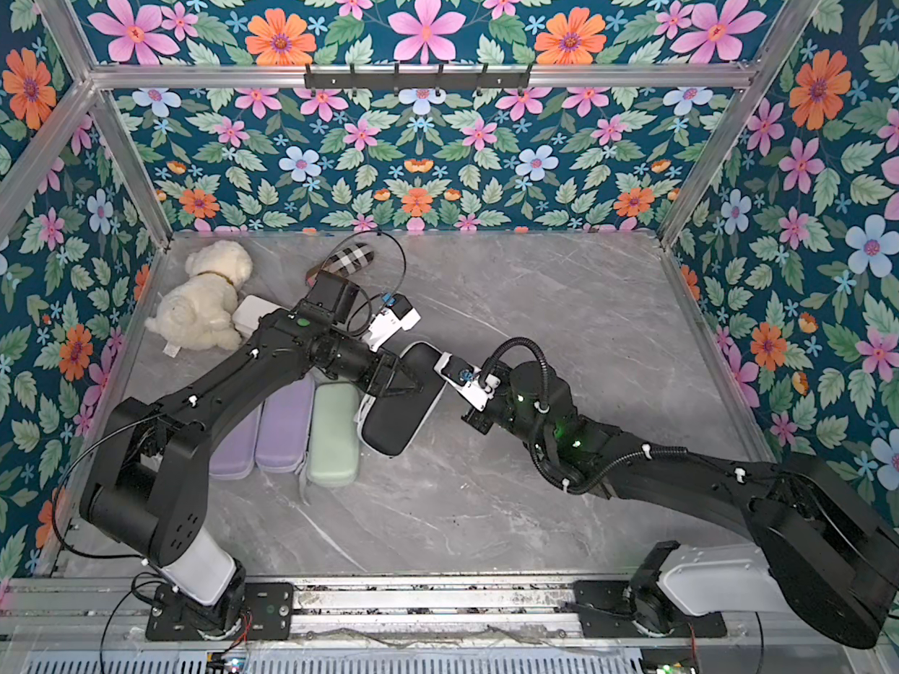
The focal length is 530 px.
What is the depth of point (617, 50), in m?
0.929
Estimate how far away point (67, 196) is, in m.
0.933
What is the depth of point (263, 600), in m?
0.760
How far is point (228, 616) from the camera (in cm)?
66.3
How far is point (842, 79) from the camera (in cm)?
80.0
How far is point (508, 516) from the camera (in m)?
0.840
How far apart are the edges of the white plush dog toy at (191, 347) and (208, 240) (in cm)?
22.2
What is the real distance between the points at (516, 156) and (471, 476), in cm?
64.4
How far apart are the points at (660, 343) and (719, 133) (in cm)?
42.8
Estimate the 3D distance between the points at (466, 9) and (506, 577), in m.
0.901
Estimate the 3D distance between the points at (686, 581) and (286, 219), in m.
0.989
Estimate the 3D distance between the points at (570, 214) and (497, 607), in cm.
82.8
